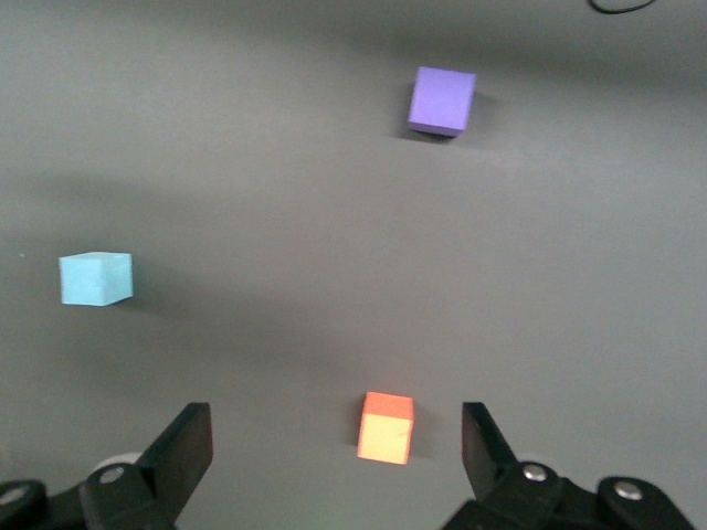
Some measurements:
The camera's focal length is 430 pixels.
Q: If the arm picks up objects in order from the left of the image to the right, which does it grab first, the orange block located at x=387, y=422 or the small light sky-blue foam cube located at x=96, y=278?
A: the small light sky-blue foam cube
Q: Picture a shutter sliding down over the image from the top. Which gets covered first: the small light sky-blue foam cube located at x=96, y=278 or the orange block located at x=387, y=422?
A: the small light sky-blue foam cube
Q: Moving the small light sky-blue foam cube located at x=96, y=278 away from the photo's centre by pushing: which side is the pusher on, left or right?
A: right
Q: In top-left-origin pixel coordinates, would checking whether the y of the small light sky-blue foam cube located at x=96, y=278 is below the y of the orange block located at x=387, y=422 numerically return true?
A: yes
